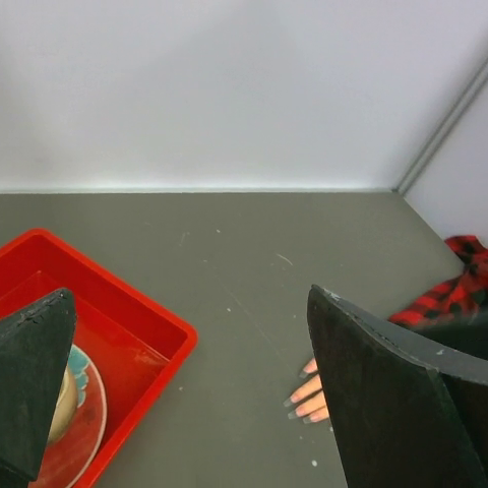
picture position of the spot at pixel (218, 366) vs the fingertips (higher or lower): lower
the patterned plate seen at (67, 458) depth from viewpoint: 0.430 m
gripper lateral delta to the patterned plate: left 0.132 m
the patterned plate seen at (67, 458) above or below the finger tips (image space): below
